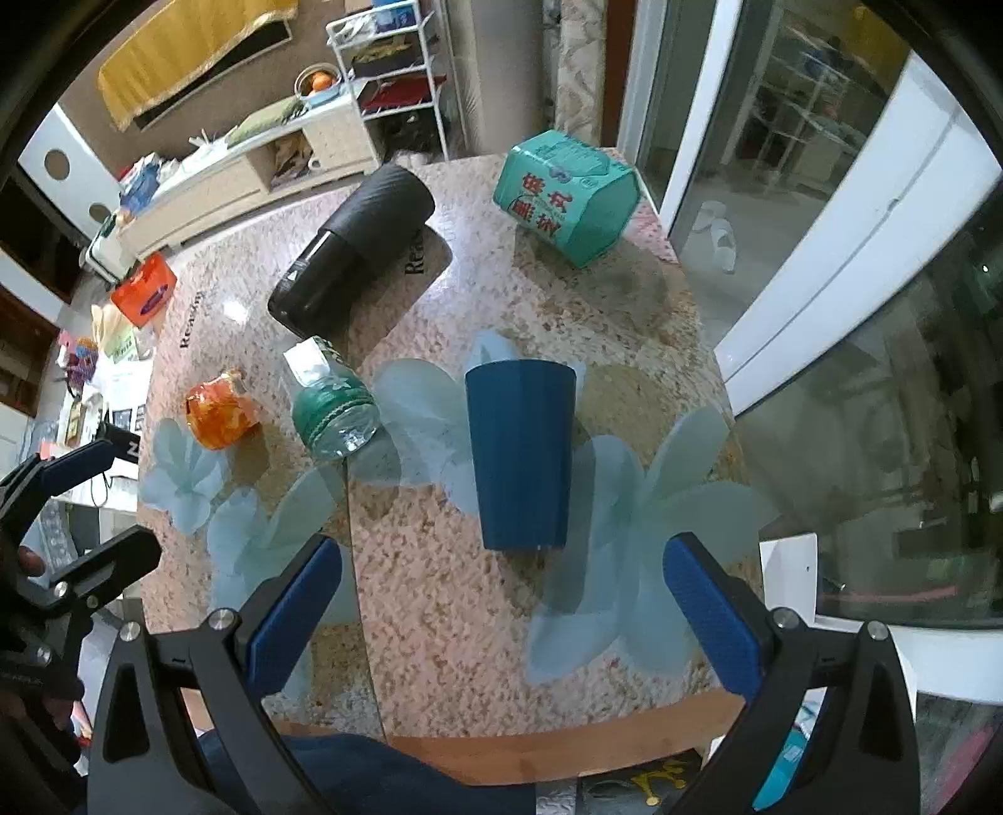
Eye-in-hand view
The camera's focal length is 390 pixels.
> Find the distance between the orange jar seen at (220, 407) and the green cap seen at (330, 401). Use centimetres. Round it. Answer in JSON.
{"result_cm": 12}
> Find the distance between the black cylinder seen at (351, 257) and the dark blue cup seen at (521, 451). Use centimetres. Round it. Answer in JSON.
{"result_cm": 20}
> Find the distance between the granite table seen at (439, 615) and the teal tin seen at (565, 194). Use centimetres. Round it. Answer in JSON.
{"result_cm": 31}
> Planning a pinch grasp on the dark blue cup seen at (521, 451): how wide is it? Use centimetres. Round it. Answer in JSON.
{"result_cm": 6}
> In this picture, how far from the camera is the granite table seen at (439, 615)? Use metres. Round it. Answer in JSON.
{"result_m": 0.25}
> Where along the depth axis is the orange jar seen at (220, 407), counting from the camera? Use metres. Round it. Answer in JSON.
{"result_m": 0.25}
